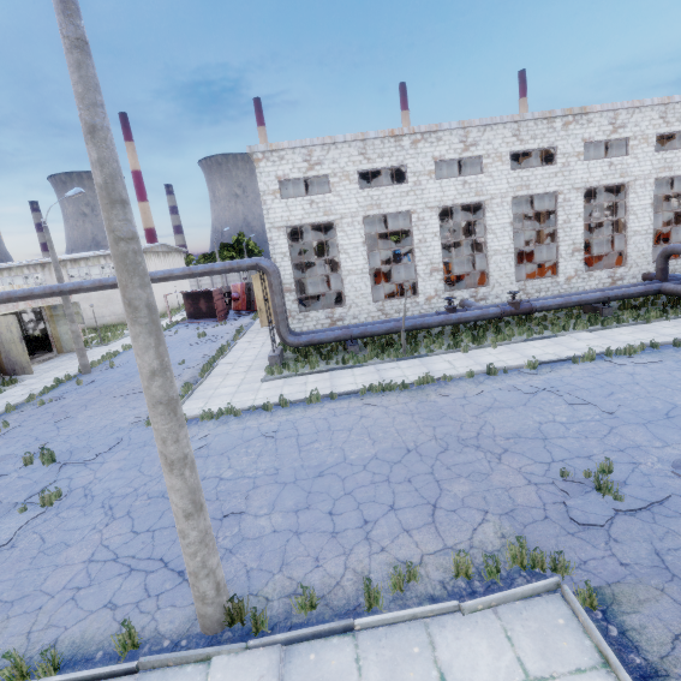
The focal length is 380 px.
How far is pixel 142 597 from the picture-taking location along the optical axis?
675 cm

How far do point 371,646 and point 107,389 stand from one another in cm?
1853

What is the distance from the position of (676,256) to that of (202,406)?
32683mm

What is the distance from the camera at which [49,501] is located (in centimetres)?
990

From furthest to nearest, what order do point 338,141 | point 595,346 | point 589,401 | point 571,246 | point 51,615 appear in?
point 571,246 > point 338,141 > point 595,346 > point 589,401 > point 51,615

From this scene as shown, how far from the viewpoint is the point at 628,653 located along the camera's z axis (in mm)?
4764

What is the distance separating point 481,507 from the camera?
299 inches

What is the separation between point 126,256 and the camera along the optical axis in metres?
4.67

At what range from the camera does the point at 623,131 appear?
21.8 meters

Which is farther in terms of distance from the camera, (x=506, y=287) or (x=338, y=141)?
(x=506, y=287)

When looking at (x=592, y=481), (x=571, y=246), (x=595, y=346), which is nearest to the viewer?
(x=592, y=481)

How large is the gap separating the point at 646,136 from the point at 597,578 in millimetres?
26746

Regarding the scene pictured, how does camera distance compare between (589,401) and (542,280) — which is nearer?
(589,401)

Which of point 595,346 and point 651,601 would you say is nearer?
point 651,601

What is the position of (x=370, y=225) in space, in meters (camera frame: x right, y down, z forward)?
(3.13, -11.91, 38.94)

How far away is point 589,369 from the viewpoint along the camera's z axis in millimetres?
13362

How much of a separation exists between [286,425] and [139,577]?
5.80 meters

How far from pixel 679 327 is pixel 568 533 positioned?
15139 millimetres

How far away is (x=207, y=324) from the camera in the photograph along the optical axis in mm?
35320

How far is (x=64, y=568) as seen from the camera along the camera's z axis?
7710 millimetres

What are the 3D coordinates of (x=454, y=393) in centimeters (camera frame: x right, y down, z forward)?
(387, 176, 1296)

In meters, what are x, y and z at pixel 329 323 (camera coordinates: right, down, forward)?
(-0.63, -1.08, 23.44)

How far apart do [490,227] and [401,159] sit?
6689mm
